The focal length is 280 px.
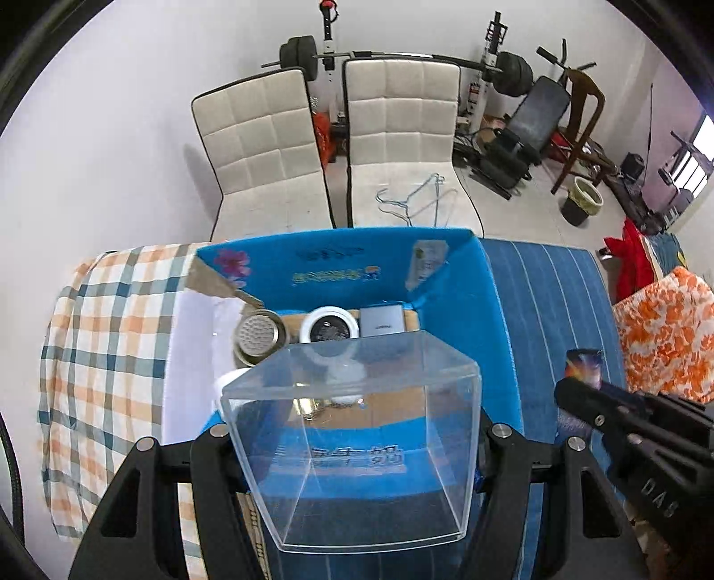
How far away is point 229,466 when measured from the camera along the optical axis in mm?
67

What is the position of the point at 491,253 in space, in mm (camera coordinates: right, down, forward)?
(219, -79, 406)

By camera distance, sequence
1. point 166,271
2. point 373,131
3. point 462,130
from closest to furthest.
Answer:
point 166,271 → point 373,131 → point 462,130

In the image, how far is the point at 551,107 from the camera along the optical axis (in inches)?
38.16

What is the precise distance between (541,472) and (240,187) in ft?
3.603

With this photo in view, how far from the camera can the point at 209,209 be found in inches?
40.12

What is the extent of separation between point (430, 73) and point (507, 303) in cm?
77.0

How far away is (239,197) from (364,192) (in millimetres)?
470

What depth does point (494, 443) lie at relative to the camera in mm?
72

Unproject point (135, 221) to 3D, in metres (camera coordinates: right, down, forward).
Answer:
(-0.669, -0.241, 0.585)

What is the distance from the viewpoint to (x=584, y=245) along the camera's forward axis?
121.8 cm

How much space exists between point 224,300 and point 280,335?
9.8 cm

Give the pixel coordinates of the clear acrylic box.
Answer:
(357, 437)

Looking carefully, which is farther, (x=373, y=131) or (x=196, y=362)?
(x=373, y=131)

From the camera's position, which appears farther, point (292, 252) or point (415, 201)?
point (415, 201)

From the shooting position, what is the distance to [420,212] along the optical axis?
32.40 inches

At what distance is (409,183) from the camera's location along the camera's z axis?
0.877 m

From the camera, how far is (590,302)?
0.364 m
